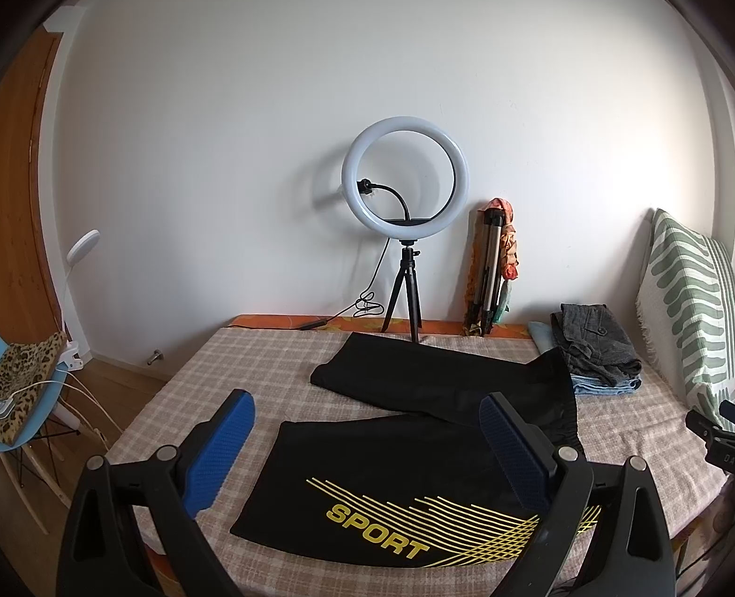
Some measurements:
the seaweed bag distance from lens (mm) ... not visible
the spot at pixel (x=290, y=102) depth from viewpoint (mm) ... 450
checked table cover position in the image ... (x=225, y=370)
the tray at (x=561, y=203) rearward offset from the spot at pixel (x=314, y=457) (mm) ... not found
